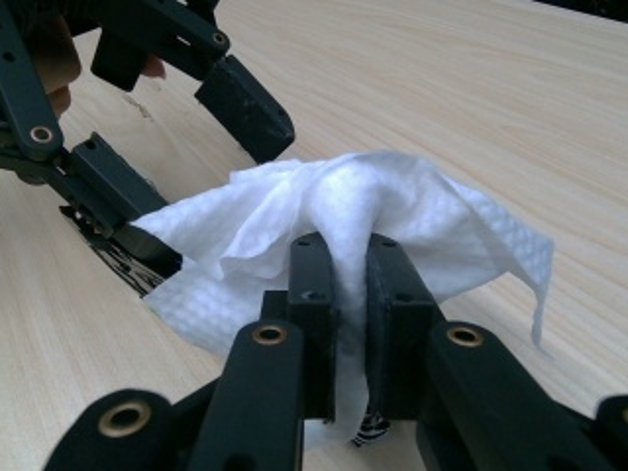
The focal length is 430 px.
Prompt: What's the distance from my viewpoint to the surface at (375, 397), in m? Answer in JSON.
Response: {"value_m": 0.078}

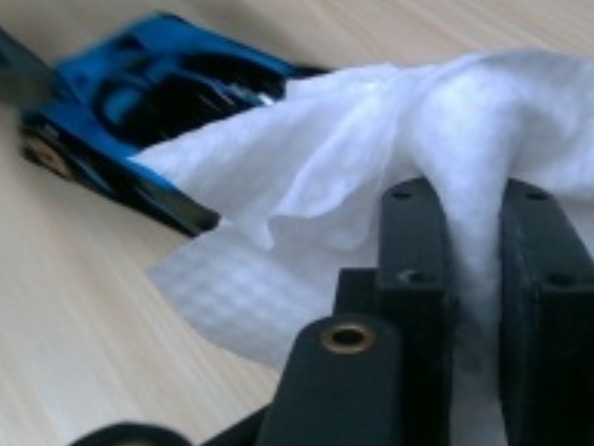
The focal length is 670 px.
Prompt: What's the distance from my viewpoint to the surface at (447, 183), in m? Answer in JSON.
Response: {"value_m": 0.092}

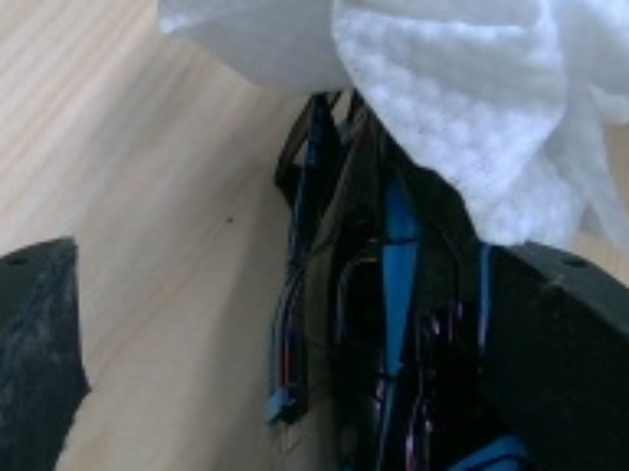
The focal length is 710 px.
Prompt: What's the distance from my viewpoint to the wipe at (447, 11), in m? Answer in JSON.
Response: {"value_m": 0.097}

